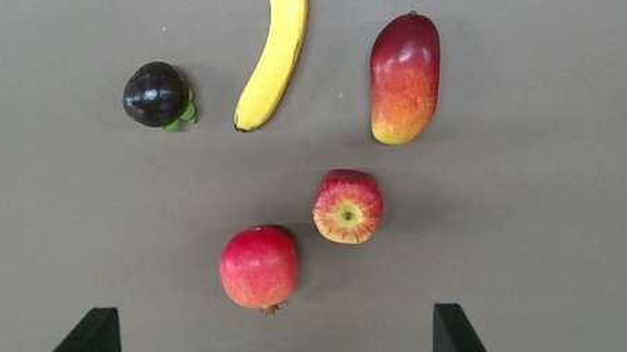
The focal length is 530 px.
If a gradient fades the image to black at its top edge, which of the apple or the banana would be dimmed more?
Options: the apple | the banana
Answer: the banana
In pixel coordinates with the origin at the top-left and y increasing downward, which has the larger y value: the banana or the apple?
Options: the apple | the banana
Answer: the apple
